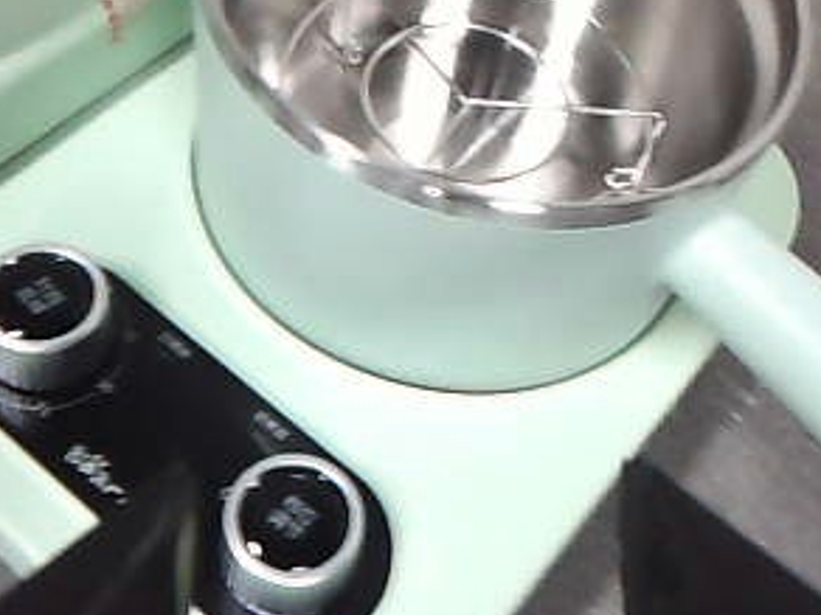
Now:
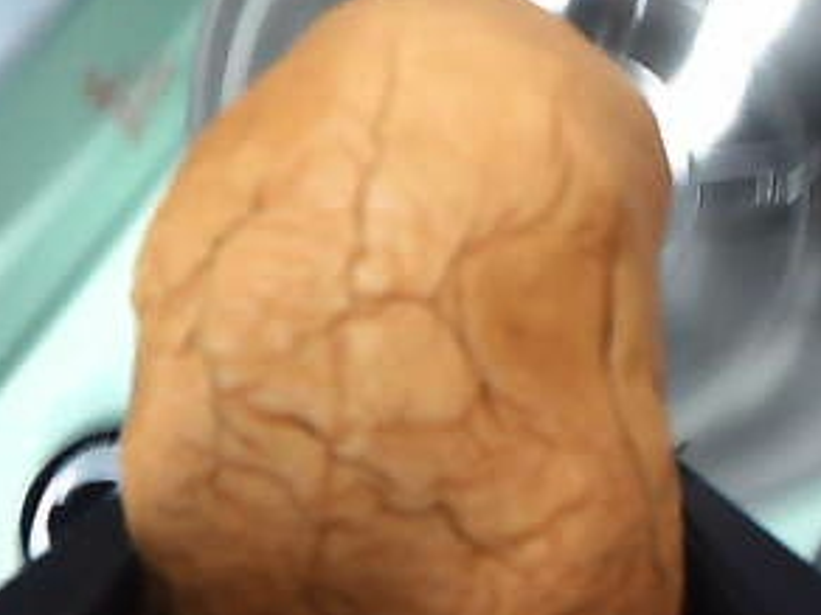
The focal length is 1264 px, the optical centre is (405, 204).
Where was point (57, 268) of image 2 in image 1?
[18, 134]
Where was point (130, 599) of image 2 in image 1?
on the gripper
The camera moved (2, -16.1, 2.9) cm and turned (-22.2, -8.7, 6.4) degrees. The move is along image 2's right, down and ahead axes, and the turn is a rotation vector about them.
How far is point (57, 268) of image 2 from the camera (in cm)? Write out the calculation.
Same point in image 1: (18, 134)
Lens distortion: small
With the camera's turn undone = (18, 134) rotated by (22.2, 8.7, -6.4) degrees = (161, -345)
Parallax in y = -345 - 268 = -613 px
Pixels from centre = -345 - 204 = -549 px
Depth = (focal length * move down - pixels from centre * move ahead) / parallax = (1264 * (-16.1) - (-549) * 2.9) / (-613) = (-20350.4 - (-1592.1)) / (-613) = -18758.3 / (-613) = 30.6 cm
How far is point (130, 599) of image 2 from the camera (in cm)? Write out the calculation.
Same point in image 1: it moves with the camera, so can't triangulate
Depth by eye ~ 10.0 cm
